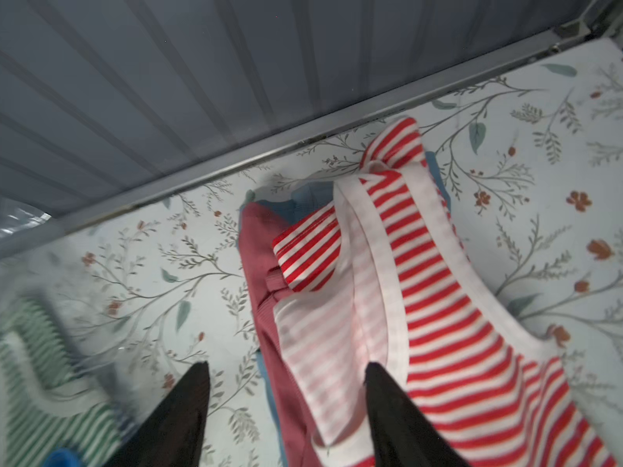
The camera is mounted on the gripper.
Projected onto the approach axis, the distance from the fingertips to the maroon garment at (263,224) comes to 5.5 inches.
In the left-right direction, the maroon garment is displaced from the claw by 1.0 inches left.
